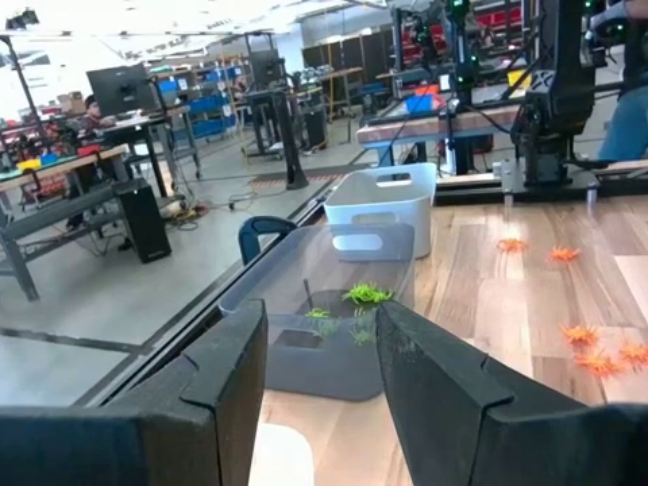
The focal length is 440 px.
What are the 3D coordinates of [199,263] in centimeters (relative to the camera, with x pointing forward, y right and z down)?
(326.8, -95.6, 16.0)

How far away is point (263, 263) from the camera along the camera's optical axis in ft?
1.507

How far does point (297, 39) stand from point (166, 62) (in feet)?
5.269

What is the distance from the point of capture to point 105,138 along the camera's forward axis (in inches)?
152.91

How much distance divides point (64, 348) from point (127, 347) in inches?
17.33

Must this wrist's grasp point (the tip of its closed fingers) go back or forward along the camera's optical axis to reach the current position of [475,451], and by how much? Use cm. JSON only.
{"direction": "back", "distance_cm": 4.5}

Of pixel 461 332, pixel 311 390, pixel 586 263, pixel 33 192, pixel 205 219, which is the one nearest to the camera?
pixel 311 390

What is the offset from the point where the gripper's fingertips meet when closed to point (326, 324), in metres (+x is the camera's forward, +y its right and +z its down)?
(0.213, 0.000, 0.040)

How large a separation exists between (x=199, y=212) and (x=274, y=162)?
151.1cm

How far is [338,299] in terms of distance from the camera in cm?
50.6

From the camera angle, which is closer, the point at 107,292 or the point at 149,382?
the point at 149,382

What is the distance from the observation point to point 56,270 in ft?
11.719

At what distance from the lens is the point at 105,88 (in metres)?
4.134

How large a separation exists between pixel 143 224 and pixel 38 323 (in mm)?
1067

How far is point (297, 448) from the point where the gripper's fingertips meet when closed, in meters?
0.243

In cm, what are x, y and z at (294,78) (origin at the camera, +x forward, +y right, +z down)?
(529.2, -36.3, -198.4)

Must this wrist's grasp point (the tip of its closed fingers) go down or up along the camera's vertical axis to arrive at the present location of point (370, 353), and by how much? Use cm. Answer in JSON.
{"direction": "down", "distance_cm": 6.1}

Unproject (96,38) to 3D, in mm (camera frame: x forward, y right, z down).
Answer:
(4727, -2575, -2317)

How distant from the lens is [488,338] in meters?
0.403

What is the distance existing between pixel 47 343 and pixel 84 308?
419 millimetres

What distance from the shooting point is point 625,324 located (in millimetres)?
391

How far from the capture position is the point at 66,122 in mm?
3920

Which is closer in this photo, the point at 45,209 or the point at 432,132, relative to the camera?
the point at 432,132

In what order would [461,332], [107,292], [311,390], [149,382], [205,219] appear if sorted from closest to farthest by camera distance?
1. [149,382]
2. [311,390]
3. [461,332]
4. [107,292]
5. [205,219]

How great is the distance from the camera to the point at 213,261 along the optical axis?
127.93 inches

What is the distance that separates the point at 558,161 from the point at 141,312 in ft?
8.306

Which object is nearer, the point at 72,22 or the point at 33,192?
the point at 33,192
